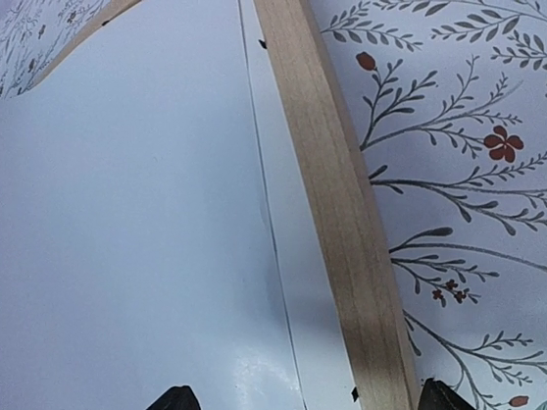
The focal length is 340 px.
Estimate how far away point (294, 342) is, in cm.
13.6
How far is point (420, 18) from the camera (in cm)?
11.4
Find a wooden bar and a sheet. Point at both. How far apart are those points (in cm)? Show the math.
Wooden bar: at (349, 225), depth ~ 12.1 cm
Sheet: at (479, 98), depth ~ 10.8 cm
Difference across the image ~ 7.0 cm
Depth difference = 12.1 - 10.8 = 1.3 cm
Total distance = sqrt(difference across the image**2 + depth difference**2) = sqrt(7.0**2 + 1.3**2) = 7.1 cm
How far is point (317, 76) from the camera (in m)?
0.12
